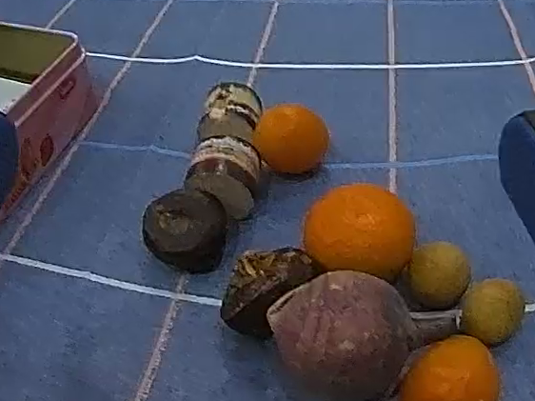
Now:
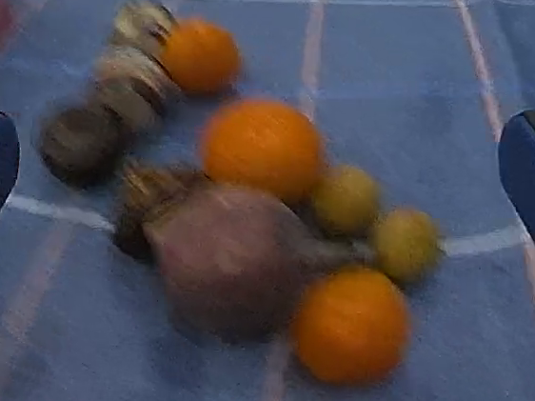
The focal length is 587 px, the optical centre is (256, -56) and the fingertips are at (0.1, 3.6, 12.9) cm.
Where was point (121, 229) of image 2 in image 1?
[230, 307]
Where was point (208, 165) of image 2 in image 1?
[309, 246]
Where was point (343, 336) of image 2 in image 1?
[443, 396]
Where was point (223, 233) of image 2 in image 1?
[335, 314]
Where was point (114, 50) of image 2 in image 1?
[207, 136]
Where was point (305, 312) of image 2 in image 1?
[410, 379]
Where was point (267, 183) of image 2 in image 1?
[367, 263]
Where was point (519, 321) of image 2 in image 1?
out of view
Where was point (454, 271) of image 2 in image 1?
out of view
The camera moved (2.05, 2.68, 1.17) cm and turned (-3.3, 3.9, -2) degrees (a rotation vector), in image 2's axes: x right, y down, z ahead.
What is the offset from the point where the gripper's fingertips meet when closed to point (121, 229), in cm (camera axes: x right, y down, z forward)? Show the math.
In image 1: (230, 307)
Lens distortion: too large to triangulate
Depth by eye ~ 18.5 cm
Right of the camera ~ -4.8 cm
Down from the camera ~ 10.0 cm
Offset = (right, down, depth) - fingertips = (-4.8, 10.0, 18.5) - (0.1, 3.6, 12.9) = (-4.9, 6.4, 5.6) cm
Between the fingers? no
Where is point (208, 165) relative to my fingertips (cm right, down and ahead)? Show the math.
In image 1: (309, 246)
Lens distortion: too large to triangulate
Depth by eye ~ 20.9 cm
Right of the camera ~ -1.8 cm
Down from the camera ~ 8.3 cm
Offset = (right, down, depth) - fingertips = (-1.8, 8.3, 20.9) - (0.1, 3.6, 12.9) = (-1.9, 4.7, 8.0) cm
Between the fingers? no
